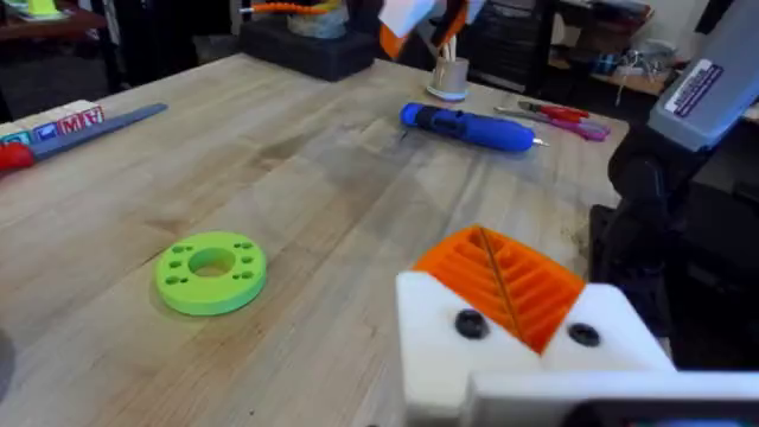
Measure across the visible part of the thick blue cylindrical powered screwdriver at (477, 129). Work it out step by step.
True span ≈ 24.0 cm
Endpoints: (400, 114), (544, 143)
Apparent span = sqrt((544 - 400)^2 + (143 - 114)^2) = 147 px
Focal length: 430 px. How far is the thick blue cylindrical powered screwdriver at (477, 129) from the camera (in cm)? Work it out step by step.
Distance from the camera = focal length * true span / apparent span = 430 * 24.0 / 147 = 70.2 cm
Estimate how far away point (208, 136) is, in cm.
58.7
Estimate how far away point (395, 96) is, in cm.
80.0
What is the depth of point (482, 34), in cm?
156.0
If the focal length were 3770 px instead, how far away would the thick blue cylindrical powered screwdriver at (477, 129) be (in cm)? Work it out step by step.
Distance from the camera = focal length * true span / apparent span = 3770 * 24.0 / 147 = 615.5 cm
